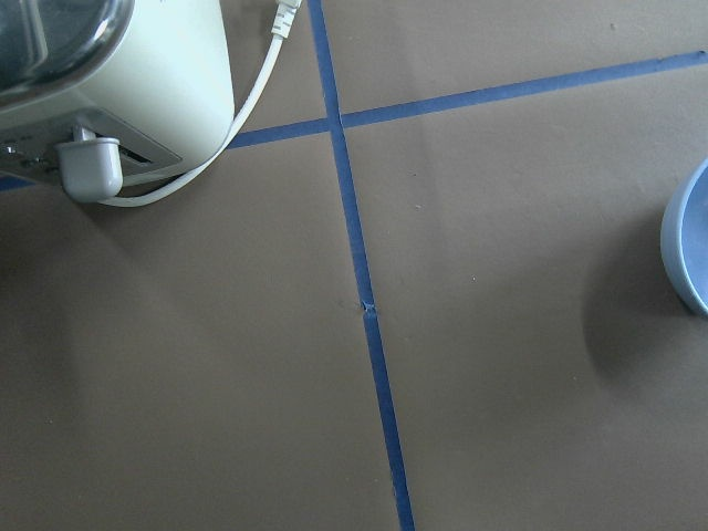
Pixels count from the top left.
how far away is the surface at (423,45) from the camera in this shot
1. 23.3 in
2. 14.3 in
2
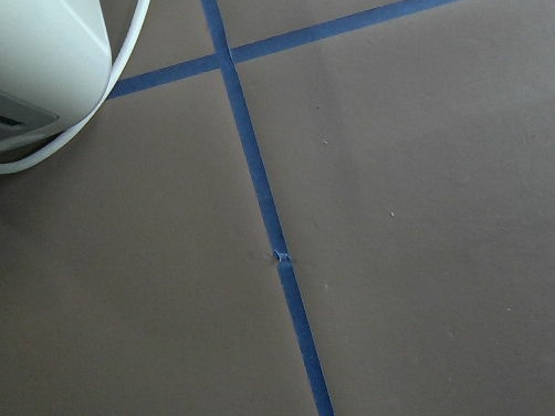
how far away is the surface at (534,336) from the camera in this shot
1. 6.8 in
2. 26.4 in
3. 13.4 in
3
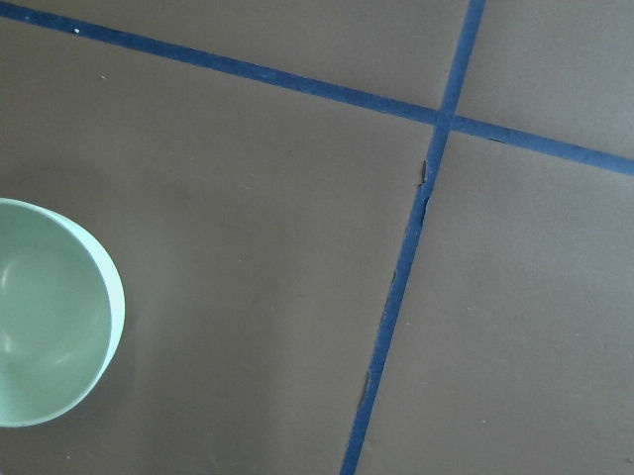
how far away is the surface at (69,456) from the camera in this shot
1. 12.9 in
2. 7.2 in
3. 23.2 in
1
